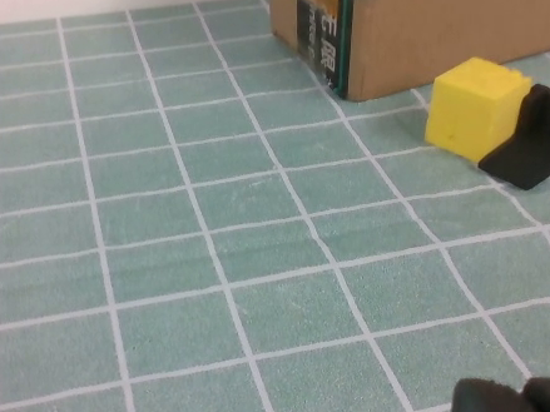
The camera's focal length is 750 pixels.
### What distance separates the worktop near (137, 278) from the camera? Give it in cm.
Approx. 34.1cm.

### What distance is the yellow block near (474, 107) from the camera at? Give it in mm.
Approx. 384mm.

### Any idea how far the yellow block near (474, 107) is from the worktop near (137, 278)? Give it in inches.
Approx. 7.5in.

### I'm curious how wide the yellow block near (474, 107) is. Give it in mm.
Approx. 44mm.

